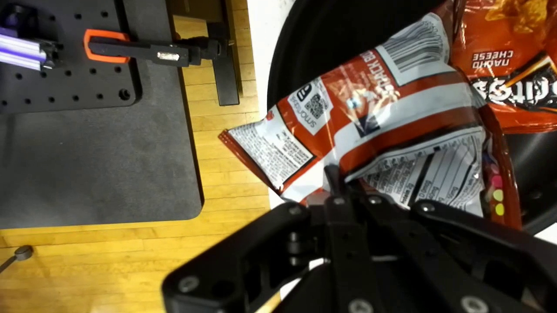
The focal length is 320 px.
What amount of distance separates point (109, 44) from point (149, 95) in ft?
0.199

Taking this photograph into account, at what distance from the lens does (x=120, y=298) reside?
1561 millimetres

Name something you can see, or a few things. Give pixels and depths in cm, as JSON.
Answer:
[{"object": "red bag", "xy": [383, 112], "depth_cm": 15.4}]

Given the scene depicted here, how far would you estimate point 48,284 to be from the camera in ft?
5.075

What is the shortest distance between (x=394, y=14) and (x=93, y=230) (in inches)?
60.32

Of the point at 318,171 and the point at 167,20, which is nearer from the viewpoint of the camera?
the point at 318,171

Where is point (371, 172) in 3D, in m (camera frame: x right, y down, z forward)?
(0.044, 0.008, 0.154)

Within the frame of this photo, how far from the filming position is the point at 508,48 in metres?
0.238

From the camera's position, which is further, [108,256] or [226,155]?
[108,256]

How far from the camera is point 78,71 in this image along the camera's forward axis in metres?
0.322

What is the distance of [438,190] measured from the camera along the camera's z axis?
14.9 cm

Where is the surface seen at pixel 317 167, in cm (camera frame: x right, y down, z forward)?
(1.9, 0.6, 16.8)

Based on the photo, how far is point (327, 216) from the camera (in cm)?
11.5

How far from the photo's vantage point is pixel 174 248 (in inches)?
57.55

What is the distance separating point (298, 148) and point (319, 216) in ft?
0.175

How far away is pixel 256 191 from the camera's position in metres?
1.373

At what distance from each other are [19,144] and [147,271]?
130.9 centimetres

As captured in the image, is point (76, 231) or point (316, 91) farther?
point (76, 231)
